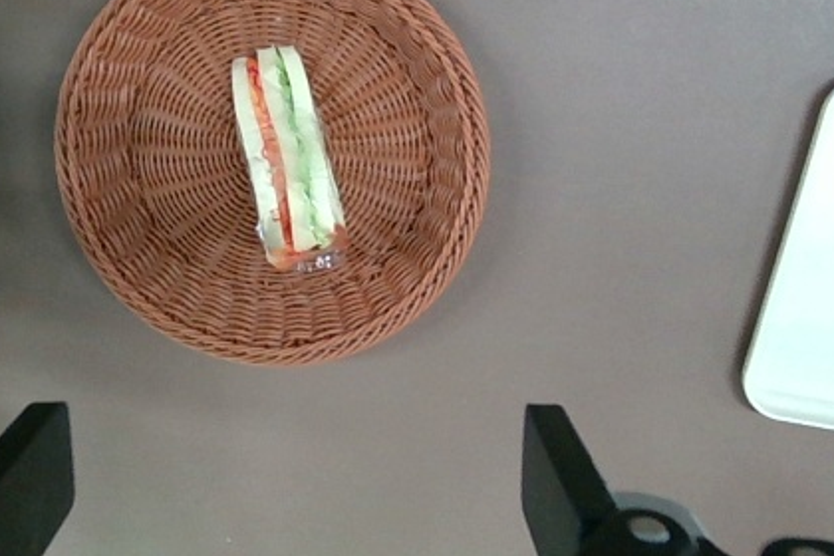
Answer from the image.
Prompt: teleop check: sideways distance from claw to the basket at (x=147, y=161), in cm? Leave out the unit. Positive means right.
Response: -14.2

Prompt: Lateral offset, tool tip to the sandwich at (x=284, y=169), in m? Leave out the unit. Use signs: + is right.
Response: -0.032

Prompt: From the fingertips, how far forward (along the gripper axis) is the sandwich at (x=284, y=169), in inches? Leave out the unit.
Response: 12.3

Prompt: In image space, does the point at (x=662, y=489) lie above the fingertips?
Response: no

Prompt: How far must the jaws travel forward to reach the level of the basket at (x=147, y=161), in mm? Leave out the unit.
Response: 407

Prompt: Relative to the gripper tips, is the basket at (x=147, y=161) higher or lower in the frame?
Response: higher

